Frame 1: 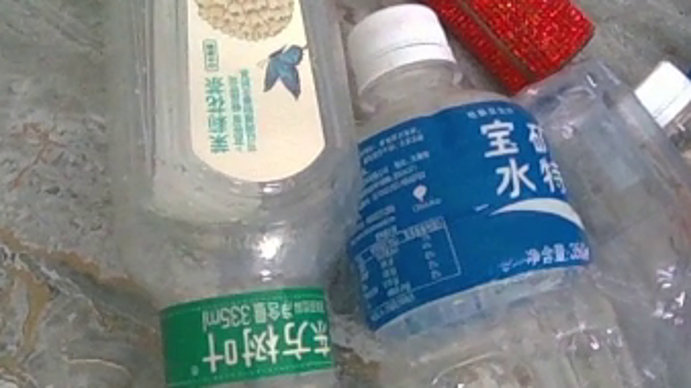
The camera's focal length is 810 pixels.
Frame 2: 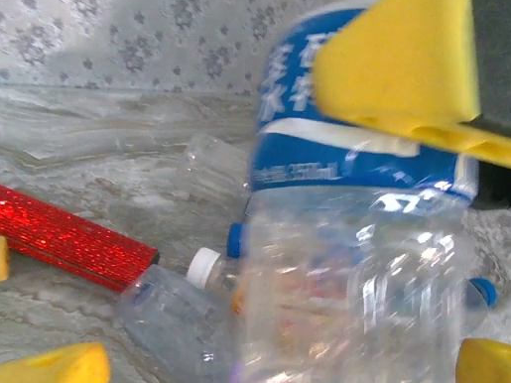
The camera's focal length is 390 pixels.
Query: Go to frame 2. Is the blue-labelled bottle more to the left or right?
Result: Right.
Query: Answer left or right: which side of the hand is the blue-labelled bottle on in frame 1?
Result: Right.
